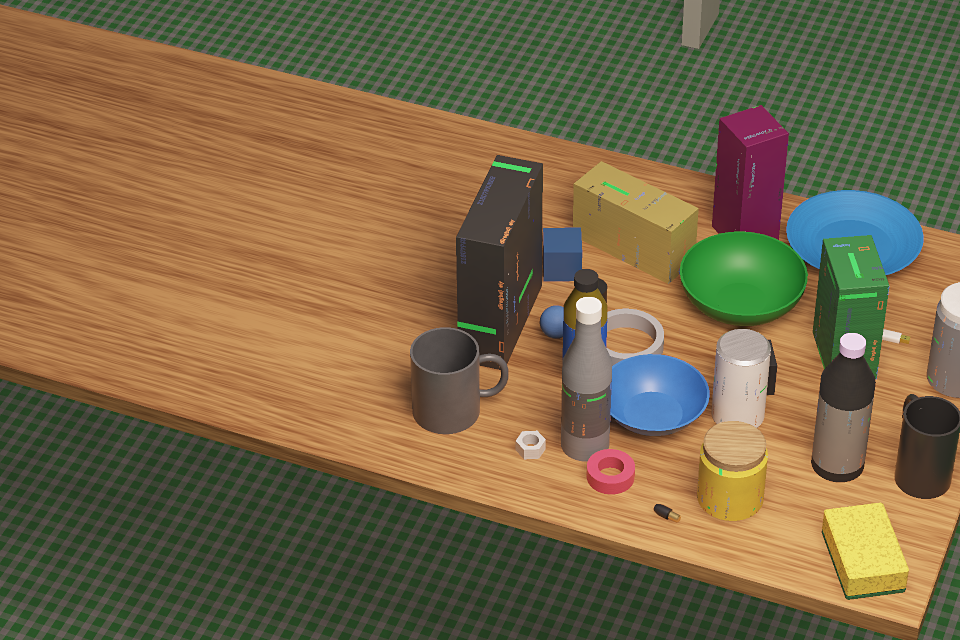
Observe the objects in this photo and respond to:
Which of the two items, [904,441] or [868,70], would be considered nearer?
[904,441]

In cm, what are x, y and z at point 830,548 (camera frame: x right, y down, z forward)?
(41.2, 26.9, 289.0)

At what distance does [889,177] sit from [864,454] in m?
1.983

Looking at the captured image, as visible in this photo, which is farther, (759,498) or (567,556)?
(567,556)

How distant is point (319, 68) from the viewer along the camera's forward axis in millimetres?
5161

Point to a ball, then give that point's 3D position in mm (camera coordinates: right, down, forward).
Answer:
(552, 321), at (93, 2, 3152)

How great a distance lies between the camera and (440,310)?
322.3cm

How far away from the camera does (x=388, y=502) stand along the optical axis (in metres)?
4.232

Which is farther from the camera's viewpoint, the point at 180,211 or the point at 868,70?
the point at 868,70

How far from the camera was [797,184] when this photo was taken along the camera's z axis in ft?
15.951

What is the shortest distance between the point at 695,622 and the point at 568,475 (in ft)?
3.607

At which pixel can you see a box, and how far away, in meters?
(850, 297), 3.017 meters

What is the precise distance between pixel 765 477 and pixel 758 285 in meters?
0.401

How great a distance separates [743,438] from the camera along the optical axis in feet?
9.523

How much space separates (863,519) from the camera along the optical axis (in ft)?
9.471

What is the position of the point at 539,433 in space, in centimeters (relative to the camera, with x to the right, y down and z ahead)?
(7.3, 14.0, 302.9)

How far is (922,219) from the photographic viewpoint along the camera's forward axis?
4.779 m

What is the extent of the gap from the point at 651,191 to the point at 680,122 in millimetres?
1783

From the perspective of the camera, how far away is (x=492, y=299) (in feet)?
10.039
